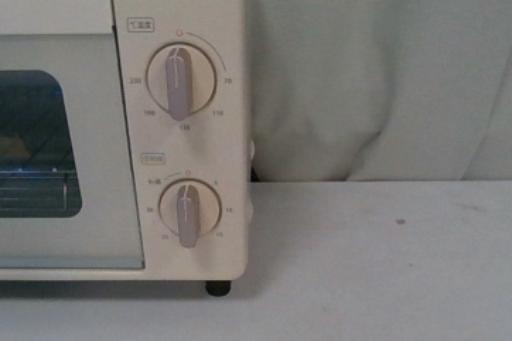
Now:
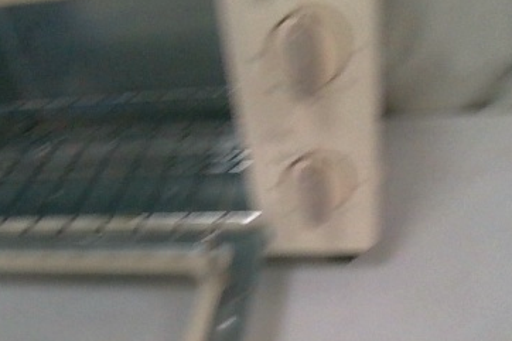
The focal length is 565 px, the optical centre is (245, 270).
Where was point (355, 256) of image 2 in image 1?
[225, 288]
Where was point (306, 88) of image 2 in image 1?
[181, 113]
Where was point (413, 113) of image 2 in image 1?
[283, 178]
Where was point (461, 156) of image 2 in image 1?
[324, 214]
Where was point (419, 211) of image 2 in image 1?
[286, 256]
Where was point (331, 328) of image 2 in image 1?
out of view
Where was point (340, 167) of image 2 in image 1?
[211, 192]
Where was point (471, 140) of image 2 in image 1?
[333, 202]
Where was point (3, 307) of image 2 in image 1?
out of view
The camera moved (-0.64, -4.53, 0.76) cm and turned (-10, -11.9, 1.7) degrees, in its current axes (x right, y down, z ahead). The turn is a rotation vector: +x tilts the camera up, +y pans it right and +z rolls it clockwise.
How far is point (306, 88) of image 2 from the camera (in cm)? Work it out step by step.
In image 1: (181, 113)
Lens distortion: small
Corrected for the turn = (181, 113) rotated by (10, 11.9, -1.7) degrees = (292, 1)
Disparity in y = 1 − 88 = -87 px
Pixels from centre = 1 − 270 = -269 px
Depth = (focal length × move down − pixels from centre × move ahead) / disparity = (565 × (-4.53) − (-269) × 0.76) / (-87) = (-2559.45 − (-204.44)) / (-87) = -2355.01 / (-87) = 27.1 cm
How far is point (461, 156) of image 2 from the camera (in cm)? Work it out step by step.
In image 1: (324, 214)
Lens distortion: small
Corrected for the turn = (324, 214) rotated by (10, 11.9, -1.7) degrees = (451, 101)
Disparity in y = 101 − 156 = -55 px
Pixels from centre = 101 − 270 = -169 px
Depth = (focal length × move down − pixels from centre × move ahead) / disparity = (565 × (-4.53) − (-169) × 0.76) / (-55) = (-2559.45 − (-128.44)) / (-55) = -2431.01 / (-55) = 44.2 cm
